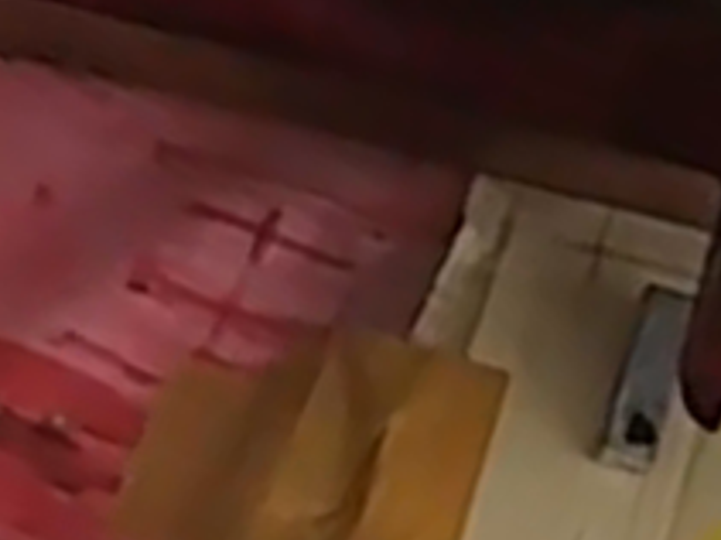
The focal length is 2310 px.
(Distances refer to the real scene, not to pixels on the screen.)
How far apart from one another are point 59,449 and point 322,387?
0.055m

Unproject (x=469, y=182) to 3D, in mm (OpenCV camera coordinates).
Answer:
(23, -19, 505)

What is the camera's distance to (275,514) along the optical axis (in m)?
0.446

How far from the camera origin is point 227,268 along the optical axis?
48.8cm

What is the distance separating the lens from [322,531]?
44.5cm

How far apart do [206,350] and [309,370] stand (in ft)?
0.070

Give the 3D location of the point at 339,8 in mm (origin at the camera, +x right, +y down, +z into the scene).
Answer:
(-5, -54, 485)

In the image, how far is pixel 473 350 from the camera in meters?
0.476

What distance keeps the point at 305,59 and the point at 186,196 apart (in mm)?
39

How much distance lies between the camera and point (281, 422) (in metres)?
0.462

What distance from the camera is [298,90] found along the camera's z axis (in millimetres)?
511

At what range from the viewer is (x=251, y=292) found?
1.588ft

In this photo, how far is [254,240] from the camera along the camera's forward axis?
1.617 ft

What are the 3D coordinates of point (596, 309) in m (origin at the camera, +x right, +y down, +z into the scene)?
(0.048, 0.008, 0.483)

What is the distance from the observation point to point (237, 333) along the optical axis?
47.6 centimetres
